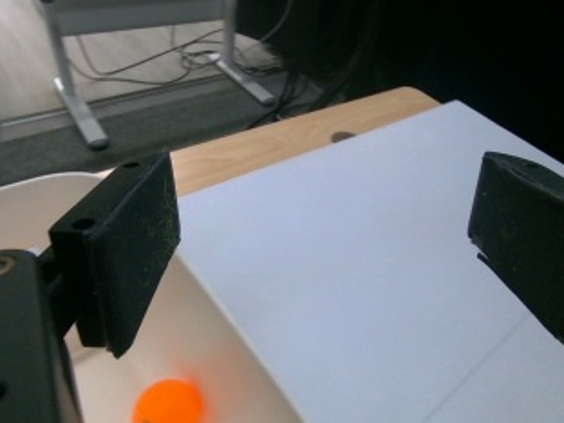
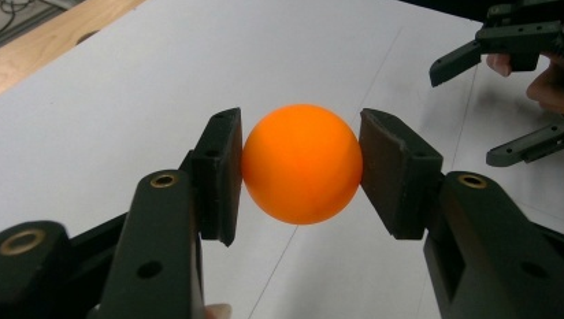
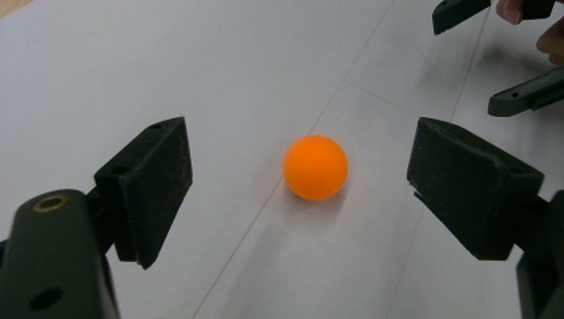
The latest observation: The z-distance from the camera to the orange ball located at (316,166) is 0.161 metres.
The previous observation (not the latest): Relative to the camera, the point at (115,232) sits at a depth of 0.076 metres.
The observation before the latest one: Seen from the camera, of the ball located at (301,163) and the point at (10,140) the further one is the point at (10,140).
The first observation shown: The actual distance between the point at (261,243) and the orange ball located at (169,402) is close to 0.174 metres.
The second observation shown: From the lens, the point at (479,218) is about 0.064 metres away.
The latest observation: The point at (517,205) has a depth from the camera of 0.071 metres.
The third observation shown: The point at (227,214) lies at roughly 0.182 metres from the camera.
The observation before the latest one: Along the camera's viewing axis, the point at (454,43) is 0.353 metres out.
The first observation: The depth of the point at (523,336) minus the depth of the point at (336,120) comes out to -0.276 metres.
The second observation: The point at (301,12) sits 0.378 metres from the camera.
